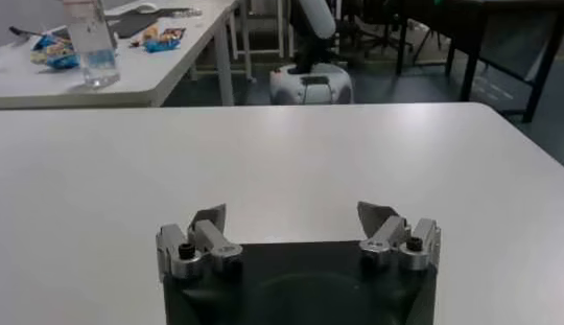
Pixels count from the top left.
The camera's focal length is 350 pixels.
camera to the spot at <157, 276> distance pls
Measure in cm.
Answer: 30.4 cm.
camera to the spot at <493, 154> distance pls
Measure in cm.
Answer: 44.1 cm.
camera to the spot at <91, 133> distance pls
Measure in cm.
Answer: 54.3 cm.
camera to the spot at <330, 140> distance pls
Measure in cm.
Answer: 49.1 cm.
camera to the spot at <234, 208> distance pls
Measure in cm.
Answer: 37.4 cm.
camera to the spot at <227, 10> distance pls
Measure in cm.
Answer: 171.6 cm.
